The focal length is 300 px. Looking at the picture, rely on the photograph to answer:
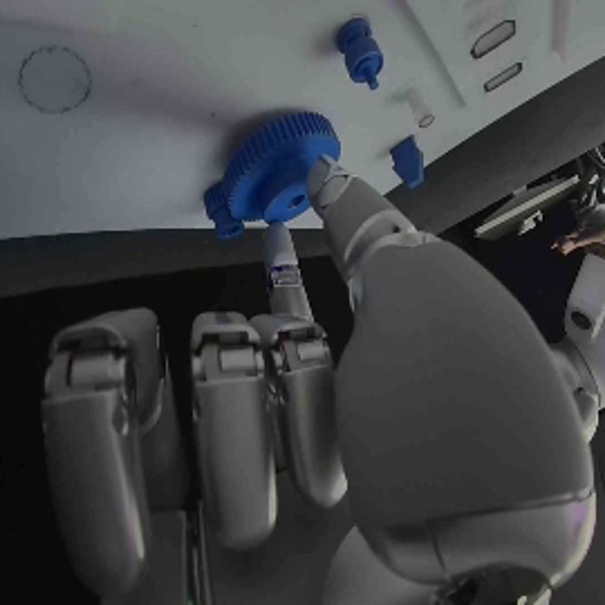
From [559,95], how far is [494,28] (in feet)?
0.555

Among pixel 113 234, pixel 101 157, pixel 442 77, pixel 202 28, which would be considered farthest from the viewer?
pixel 113 234

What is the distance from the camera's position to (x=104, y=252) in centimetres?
17.7

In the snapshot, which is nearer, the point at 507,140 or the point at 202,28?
the point at 202,28

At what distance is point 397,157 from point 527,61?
0.096 metres

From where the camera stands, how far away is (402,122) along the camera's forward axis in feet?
0.530

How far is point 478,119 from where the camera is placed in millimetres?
179

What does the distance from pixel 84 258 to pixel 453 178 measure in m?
0.355

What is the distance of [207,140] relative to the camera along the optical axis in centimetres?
12.4

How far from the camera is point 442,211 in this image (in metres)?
0.432

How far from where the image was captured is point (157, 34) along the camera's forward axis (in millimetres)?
71

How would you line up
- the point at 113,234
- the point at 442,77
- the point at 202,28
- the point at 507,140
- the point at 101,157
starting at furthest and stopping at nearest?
the point at 507,140 > the point at 113,234 > the point at 442,77 > the point at 101,157 > the point at 202,28

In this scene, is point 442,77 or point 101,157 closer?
point 101,157

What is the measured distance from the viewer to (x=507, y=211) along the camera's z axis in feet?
4.288

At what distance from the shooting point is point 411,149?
0.178 meters

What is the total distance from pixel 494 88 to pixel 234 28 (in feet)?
0.471

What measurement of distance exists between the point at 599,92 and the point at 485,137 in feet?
0.473

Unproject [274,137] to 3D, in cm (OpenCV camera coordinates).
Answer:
(-1.4, -5.8, 12.5)

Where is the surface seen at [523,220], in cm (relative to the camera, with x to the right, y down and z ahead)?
(139.9, -41.7, 154.6)

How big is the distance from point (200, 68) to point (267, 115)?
0.134ft

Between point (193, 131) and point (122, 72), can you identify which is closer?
point (122, 72)

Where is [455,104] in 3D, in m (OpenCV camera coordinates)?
(0.093, -0.100, 0.154)

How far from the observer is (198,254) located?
24.9 cm
